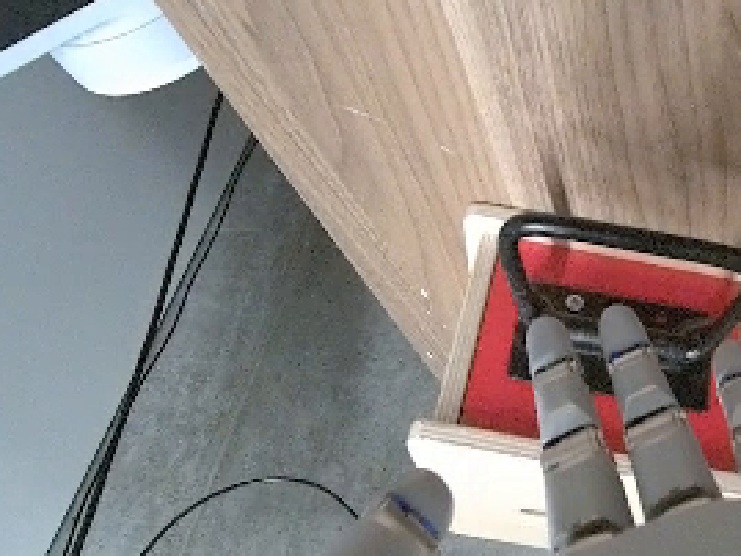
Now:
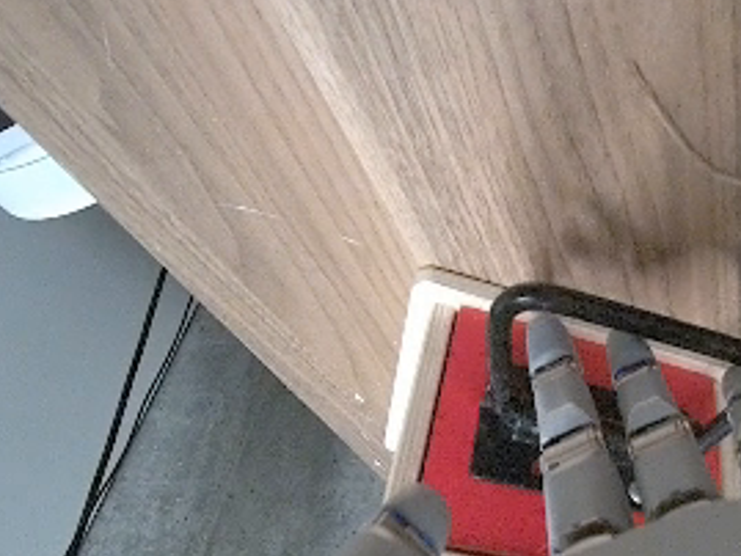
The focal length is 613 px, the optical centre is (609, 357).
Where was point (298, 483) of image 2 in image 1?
[324, 373]
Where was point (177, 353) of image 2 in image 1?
[214, 241]
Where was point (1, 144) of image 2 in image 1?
[89, 16]
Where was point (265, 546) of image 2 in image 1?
[292, 429]
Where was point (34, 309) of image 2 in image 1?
[72, 181]
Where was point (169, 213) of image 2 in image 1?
[285, 108]
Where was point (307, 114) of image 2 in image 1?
[428, 31]
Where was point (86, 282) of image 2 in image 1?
[121, 157]
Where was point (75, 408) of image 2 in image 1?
[112, 282]
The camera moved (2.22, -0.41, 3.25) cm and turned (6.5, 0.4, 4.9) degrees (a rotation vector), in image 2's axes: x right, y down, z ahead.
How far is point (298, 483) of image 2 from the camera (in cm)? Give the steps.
In image 1: (324, 373)
Lens distortion: small, but non-square pixels can throw off triangulation
Depth ≈ 103.9 cm
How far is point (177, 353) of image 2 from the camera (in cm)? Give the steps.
In image 1: (214, 241)
Lens distortion: small, but non-square pixels can throw off triangulation
Depth ≈ 117.8 cm
